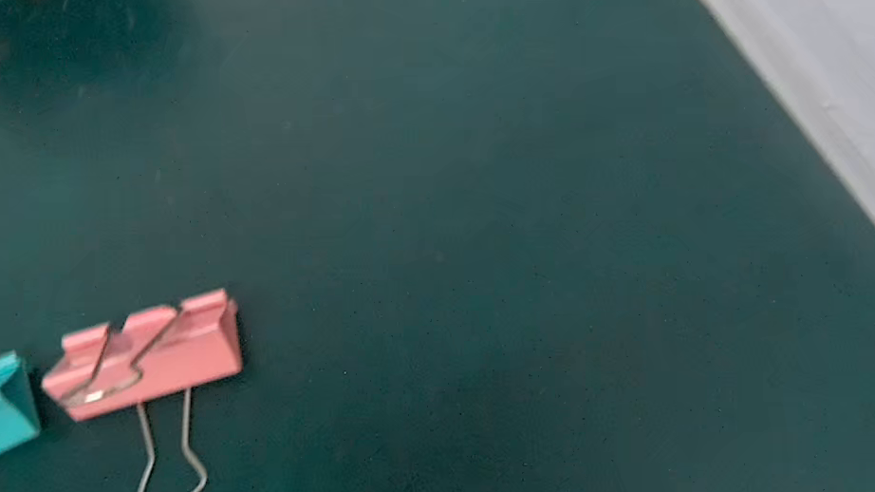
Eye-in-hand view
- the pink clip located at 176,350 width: 29 mm
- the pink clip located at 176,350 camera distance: 211 mm
